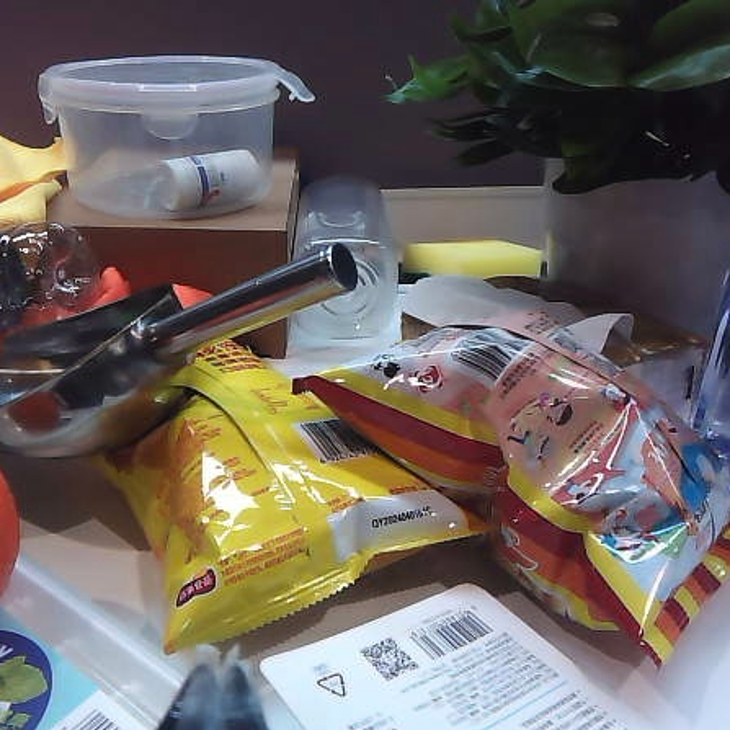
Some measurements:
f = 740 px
What's the horizontal offset of the scoop from the tool tip in this view, in cm? Reply in plain English. -> Approximately 8.1 centimeters left.
how far do I still have to push forward to be even with the scoop
I need it in cm. Reply in plain English. -> Around 19.9 centimeters forward.
